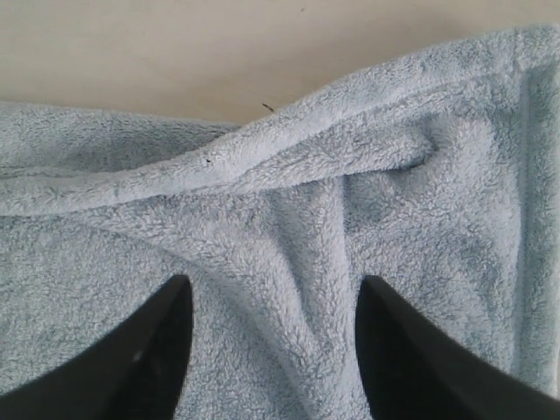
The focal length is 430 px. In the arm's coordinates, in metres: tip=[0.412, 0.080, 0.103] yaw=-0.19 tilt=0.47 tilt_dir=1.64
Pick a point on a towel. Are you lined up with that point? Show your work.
Towel: at (411, 174)
Going straight down, the gripper lands at: (299, 274)
Gap right in the picture ≈ 0.057 m
Gap up in the picture ≈ 0.053 m
Picture right, in the arm's axes = (cos(yaw), sin(yaw)) = (cos(-0.19), sin(-0.19)) = (0.982, -0.189)
Picture up, in the arm's axes = (-sin(yaw), cos(yaw)) = (0.189, 0.982)
Move = gap right · picture right + gap up · picture up = 0.057 · (0.982, -0.189) + 0.053 · (0.189, 0.982) = (0.066, 0.041) m
New position = tip + move = (0.412, 0.080) + (0.066, 0.041) = (0.478, 0.121) m
Length of the move = √(0.066² + 0.041²) = 0.078 m
Lined up (within 0.02 m)? 0.078 ≥ 0.02, so no
